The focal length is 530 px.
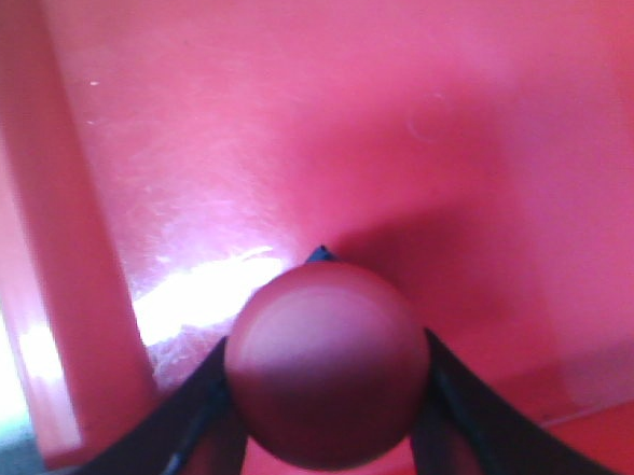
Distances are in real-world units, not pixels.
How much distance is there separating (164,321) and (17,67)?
0.089m

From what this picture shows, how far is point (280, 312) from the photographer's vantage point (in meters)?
0.099

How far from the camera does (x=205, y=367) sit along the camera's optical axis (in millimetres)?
97

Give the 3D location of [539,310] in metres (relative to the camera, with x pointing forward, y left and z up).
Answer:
(0.177, -0.074, -0.024)

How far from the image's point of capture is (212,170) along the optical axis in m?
0.178

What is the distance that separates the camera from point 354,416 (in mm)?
96

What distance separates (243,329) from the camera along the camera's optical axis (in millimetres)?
100

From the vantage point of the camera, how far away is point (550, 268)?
177 millimetres

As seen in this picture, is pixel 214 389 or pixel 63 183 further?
pixel 63 183

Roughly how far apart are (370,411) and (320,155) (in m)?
0.102

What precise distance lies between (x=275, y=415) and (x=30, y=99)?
0.413 feet

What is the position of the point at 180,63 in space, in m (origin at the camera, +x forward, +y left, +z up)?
(0.178, 0.046, 0.058)

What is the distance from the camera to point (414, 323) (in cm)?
10.1

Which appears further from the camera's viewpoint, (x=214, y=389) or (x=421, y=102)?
(x=421, y=102)

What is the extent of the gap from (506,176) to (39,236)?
0.145 meters

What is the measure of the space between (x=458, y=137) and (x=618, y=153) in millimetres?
53

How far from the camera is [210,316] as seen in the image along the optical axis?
0.177 meters

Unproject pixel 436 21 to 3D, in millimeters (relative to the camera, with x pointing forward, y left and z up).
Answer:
(178, -40, 73)

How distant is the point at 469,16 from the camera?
6.99 inches

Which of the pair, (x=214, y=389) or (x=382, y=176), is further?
(x=382, y=176)

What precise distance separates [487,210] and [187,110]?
10.6cm
